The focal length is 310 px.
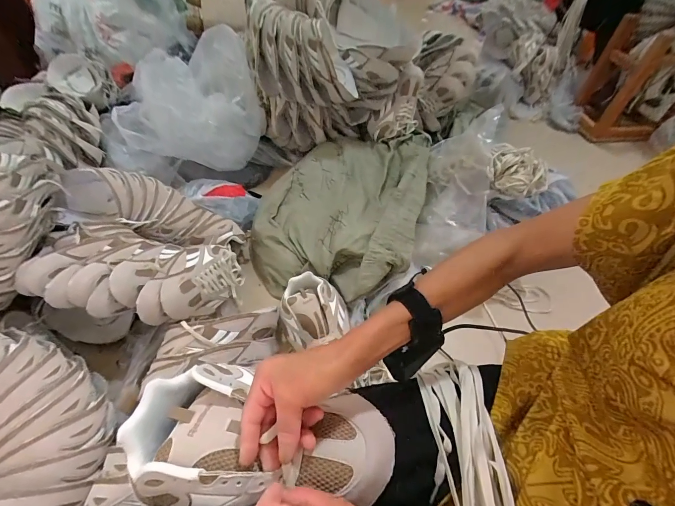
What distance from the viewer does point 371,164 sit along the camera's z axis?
1035 mm

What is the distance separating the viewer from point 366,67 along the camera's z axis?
90.1cm

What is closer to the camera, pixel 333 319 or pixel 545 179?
pixel 333 319

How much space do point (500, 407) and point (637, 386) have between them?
127mm

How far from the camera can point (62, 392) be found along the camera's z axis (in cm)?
49.1

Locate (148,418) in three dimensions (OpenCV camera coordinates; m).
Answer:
(-0.189, 0.166, 0.305)

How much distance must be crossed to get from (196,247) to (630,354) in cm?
78.0

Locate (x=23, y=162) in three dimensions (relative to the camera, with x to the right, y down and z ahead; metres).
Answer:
(-0.659, -0.190, 0.640)

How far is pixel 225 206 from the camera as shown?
923mm

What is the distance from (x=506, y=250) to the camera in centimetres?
29.6

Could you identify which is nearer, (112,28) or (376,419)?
(376,419)

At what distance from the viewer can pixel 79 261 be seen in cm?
63.6

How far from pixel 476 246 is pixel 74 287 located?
2.343 feet

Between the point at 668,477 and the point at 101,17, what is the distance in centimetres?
207.0

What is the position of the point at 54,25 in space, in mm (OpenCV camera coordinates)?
(-1270, -1023, 1369)

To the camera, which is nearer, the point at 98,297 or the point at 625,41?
the point at 98,297

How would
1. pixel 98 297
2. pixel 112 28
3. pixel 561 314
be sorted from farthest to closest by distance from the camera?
pixel 112 28 > pixel 561 314 > pixel 98 297

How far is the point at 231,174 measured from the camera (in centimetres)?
107.2

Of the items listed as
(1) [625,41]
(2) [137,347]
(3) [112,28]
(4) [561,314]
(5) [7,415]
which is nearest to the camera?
(5) [7,415]

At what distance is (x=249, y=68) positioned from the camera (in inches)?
37.80

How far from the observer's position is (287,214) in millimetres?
902

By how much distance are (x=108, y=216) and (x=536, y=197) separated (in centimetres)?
110.5

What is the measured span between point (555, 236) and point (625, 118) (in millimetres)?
1471
